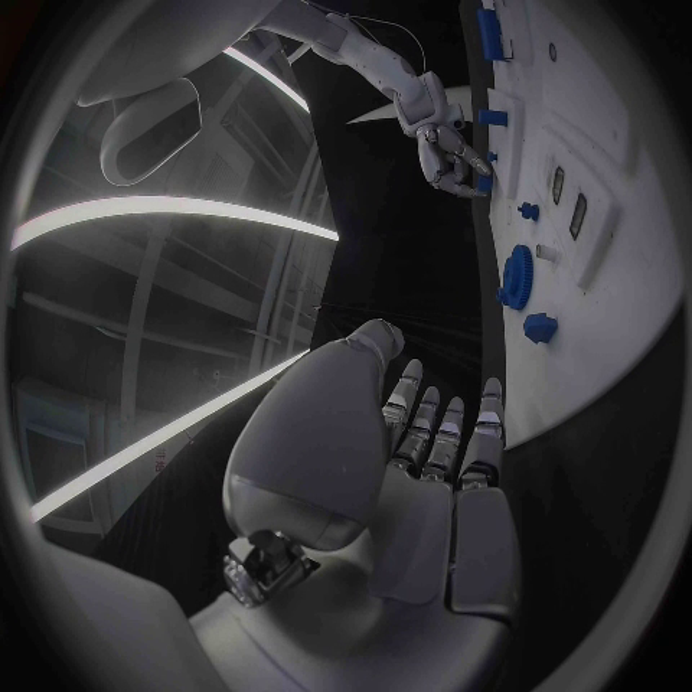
How far away from the viewer does the spot at pixel (x=228, y=338) sit? Tell me briefly.
Answer:
Close to 6.9 ft.
Tell me the distance from the camera to the spot at pixel (x=519, y=368). Answer in a sentence.
Answer:
Its depth is about 0.5 ft.
Guess how far the spot at pixel (x=227, y=166) is from the lens. Tell me briefly.
Answer:
5.1 ft or so.
Say how much deeper the spot at pixel (x=257, y=290) sits than the spot at pixel (x=193, y=234). Tell me briefly.
Answer:
About 2.4 ft further away.
Is the spot at pixel (x=229, y=339) more than 5 ft from where the picture was taken?
Answer:
Yes
how far away is the spot at pixel (x=509, y=365) from the camera in this shot
Answer in a sentence.
Answer:
It's 0.6 ft away.
